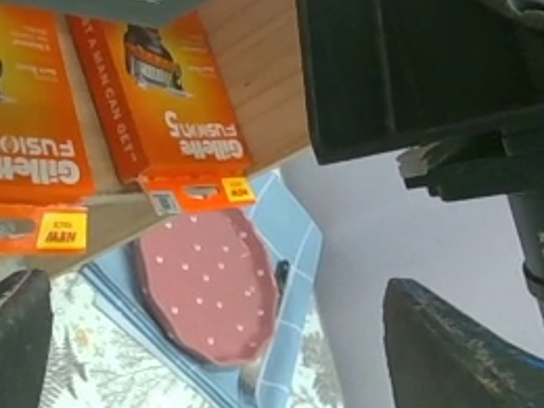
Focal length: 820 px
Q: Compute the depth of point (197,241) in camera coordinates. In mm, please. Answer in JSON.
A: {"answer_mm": 829}
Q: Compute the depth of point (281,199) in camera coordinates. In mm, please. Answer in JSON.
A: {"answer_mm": 988}
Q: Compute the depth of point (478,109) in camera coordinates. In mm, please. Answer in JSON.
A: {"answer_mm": 201}
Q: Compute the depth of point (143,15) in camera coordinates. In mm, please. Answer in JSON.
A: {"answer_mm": 156}
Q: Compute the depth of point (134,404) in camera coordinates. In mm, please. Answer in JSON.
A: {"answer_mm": 698}
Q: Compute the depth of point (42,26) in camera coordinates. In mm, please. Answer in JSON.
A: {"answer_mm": 425}
